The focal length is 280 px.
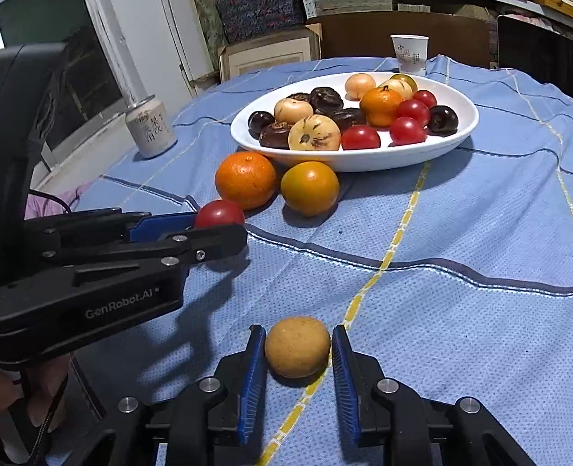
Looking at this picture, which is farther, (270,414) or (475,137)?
(475,137)

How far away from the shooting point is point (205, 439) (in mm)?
51

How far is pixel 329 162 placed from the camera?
0.611 ft

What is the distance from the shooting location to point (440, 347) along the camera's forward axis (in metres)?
0.106

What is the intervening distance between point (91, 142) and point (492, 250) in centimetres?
146.8

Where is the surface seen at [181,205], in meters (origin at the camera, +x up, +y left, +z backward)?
(0.025, 0.092, -0.232)

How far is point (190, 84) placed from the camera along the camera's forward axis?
1.399m

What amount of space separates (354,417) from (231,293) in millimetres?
113

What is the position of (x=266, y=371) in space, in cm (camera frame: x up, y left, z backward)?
(-6.6, 1.0, -12.0)

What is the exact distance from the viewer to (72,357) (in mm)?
148

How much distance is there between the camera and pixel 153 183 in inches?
12.29

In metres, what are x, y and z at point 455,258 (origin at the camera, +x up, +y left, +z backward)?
(-0.012, -0.095, -0.134)

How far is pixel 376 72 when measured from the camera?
0.327m

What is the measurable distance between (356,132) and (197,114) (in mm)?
384

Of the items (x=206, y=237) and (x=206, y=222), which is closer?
(x=206, y=237)

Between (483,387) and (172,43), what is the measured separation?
5.777ft

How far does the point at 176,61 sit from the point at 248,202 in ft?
5.127

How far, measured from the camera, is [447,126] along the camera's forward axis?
0.695 feet

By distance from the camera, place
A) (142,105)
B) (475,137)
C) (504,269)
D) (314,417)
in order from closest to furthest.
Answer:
(314,417) < (504,269) < (475,137) < (142,105)

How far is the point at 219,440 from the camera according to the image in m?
0.057

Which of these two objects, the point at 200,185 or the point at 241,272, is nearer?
the point at 241,272

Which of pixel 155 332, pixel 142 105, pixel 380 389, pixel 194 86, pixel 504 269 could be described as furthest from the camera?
pixel 194 86
